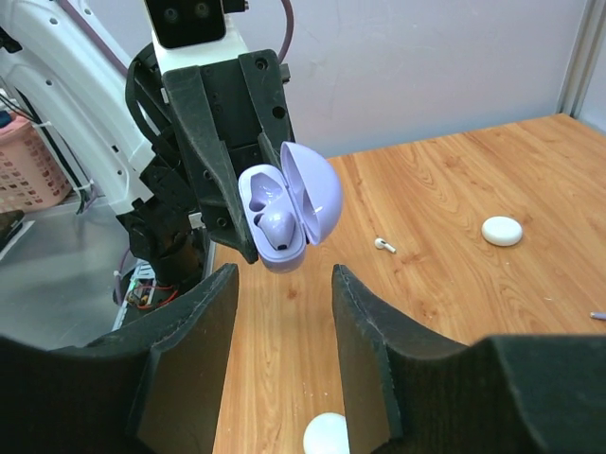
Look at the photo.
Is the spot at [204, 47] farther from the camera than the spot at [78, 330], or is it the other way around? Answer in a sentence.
Of the spot at [204, 47] and the spot at [78, 330], the one farther from the camera is the spot at [78, 330].
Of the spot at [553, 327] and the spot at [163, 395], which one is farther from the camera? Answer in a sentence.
When the spot at [163, 395] and the spot at [553, 327] are compared by camera distance, the farther is the spot at [553, 327].
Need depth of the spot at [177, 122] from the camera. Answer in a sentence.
Looking through the camera, the spot at [177, 122] is about 0.20 m away.
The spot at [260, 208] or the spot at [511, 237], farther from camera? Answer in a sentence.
Comparing how far the spot at [260, 208] and the spot at [511, 237] are from the camera, the farther is the spot at [511, 237].
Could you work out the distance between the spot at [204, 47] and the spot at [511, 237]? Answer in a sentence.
The spot at [204, 47] and the spot at [511, 237] are 0.44 m apart.
